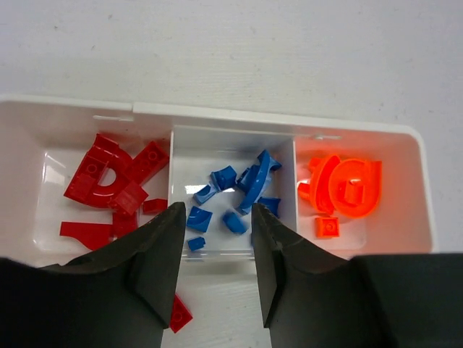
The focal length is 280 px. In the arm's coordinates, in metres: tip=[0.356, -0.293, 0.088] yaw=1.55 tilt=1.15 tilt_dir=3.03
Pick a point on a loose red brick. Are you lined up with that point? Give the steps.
Loose red brick: at (178, 312)
Where the gripper would land if lowered vertically: (209, 221)
Error right in the image: about -0.020 m
Error up in the image: about -0.062 m
Image right, in the arm's axes = (cos(yaw), sin(yaw)) = (cos(1.55), sin(1.55)) = (0.021, 1.000)
Image up, in the arm's axes = (-sin(yaw), cos(yaw)) = (-1.000, 0.021)
Move = error right * image right + error up * image up = -0.020 * (0.021, 1.000) + (-0.062) * (-1.000, 0.021) = (0.062, -0.021) m
Target = tip + move = (0.356, -0.293) + (0.062, -0.021) = (0.418, -0.314) m
Length of the move = sqrt(0.062^2 + (-0.021)^2) = 0.065 m
Lined up (within 0.02 m)? 0.065 >= 0.02, so no
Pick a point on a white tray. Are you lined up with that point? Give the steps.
White tray: at (217, 115)
Where the gripper would land if lowered vertically: (209, 221)
Error right in the image: about -0.001 m
Error up in the image: about 0.060 m
Image right, in the arm's axes = (cos(yaw), sin(yaw)) = (cos(1.55), sin(1.55)) = (0.021, 1.000)
Image up, in the arm's axes = (-sin(yaw), cos(yaw)) = (-1.000, 0.021)
Move = error right * image right + error up * image up = -0.001 * (0.021, 1.000) + 0.060 * (-1.000, 0.021) = (-0.060, 0.000) m
Target = tip + move = (0.356, -0.293) + (-0.060, 0.000) = (0.296, -0.293) m
Length of the move = sqrt((-0.060)^2 + 0.000^2) = 0.060 m
Lined up (within 0.02 m)? 0.060 >= 0.02, so no
